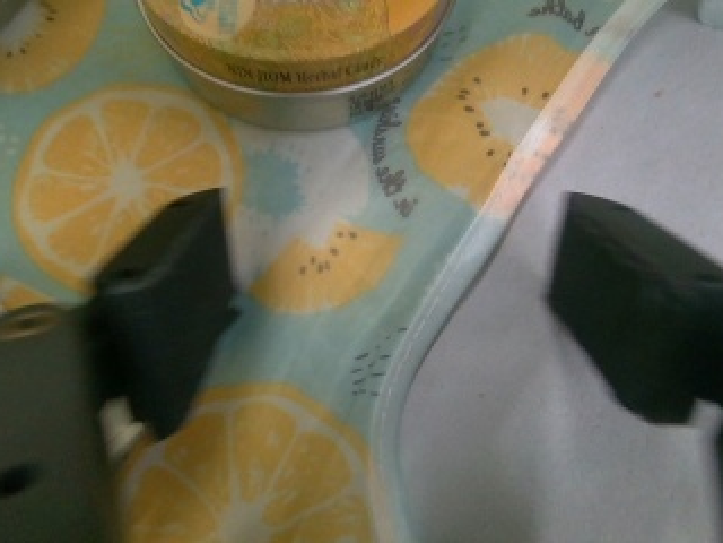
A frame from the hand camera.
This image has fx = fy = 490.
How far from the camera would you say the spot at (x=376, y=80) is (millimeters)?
Approximately 101 mm
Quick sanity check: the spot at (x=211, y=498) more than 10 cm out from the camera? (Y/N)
N
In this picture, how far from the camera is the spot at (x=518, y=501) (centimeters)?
Approximately 9.2 cm
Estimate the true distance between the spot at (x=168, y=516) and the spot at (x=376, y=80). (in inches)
Approximately 3.6 in
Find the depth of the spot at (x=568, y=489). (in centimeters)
Approximately 9.3 cm
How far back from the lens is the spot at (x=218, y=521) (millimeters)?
Approximately 86 mm
